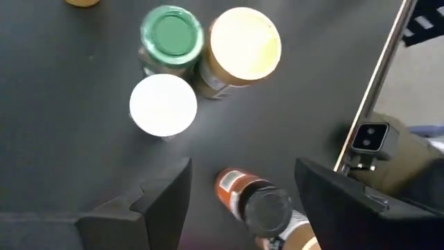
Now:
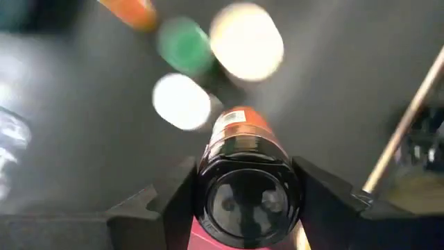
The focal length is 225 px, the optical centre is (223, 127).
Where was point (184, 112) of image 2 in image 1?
[157, 110]
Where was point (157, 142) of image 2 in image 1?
[90, 154]
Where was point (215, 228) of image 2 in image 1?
moved
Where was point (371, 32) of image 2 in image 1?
[319, 51]
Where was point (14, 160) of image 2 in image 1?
out of view
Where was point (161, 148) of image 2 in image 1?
[96, 162]
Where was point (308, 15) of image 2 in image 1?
hidden
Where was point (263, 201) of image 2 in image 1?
moved
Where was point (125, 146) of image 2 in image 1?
[35, 161]
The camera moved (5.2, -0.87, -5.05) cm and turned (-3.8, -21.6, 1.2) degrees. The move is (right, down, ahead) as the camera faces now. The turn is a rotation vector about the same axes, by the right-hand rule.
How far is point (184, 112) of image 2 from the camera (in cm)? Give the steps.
Match in image 1: (157, 110)
Lens distortion: small
With the camera's turn undone = (157, 110) rotated by (3.8, 21.6, -1.2) degrees = (243, 96)
Shift in x = 243 − 184 = 59 px
Pixels from centre = 243 − 223 = 20 px
Depth = (focal length × move right − pixels from centre × move ahead) / shift = (225 × 5.2 − 20 × (-5.05)) / 59 = (1170 − (-101)) / 59 = 1271 / 59 = 21.5 cm
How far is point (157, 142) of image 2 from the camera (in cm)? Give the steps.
Match in image 1: (90, 154)
Lens distortion: small
With the camera's turn undone = (90, 154) rotated by (3.8, 21.6, -1.2) degrees = (188, 138)
Shift in x = 188 − 157 = 31 px
Pixels from centre = 188 − 223 = -35 px
Depth = (focal length × move right − pixels from centre × move ahead) / shift = (225 × 5.2 − (-35) × (-5.05)) / 31 = (1170 − 176.75) / 31 = 993.25 / 31 = 32.0 cm
